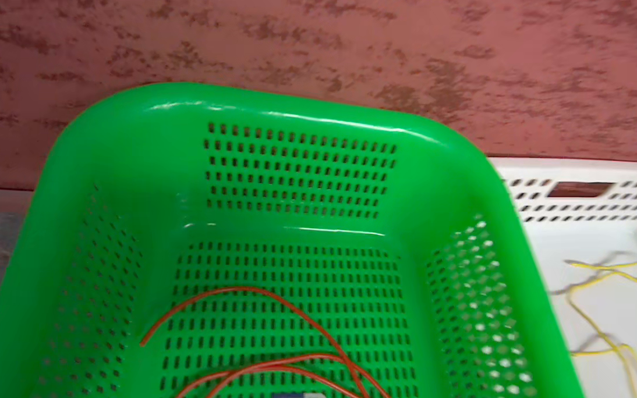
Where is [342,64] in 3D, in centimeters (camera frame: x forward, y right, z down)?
(25.2, 1.6, -7.7)

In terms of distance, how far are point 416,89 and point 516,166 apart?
4.00 inches

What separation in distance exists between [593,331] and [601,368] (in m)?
0.030

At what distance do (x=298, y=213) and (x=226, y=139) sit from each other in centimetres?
7.8

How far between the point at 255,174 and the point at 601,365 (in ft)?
1.026

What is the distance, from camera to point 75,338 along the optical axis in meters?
0.191

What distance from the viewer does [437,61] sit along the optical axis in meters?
0.251

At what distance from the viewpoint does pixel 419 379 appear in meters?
0.261

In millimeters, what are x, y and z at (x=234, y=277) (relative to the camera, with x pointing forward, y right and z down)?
(284, -59, 54)

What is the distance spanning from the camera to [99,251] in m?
0.219

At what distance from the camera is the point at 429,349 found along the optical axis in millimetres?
271

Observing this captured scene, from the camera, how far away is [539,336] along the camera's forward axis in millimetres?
196

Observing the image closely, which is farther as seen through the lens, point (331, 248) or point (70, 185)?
point (331, 248)

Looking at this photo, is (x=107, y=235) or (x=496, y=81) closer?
(x=107, y=235)

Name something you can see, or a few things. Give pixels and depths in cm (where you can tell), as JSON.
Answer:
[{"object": "green basket", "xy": [280, 105], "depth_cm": 26.1}, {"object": "red cables", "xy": [232, 289]}]

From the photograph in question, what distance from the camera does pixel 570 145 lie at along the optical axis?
1.036 feet

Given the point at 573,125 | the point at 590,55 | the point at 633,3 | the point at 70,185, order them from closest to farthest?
1. the point at 70,185
2. the point at 633,3
3. the point at 590,55
4. the point at 573,125

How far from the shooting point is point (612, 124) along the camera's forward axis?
300mm
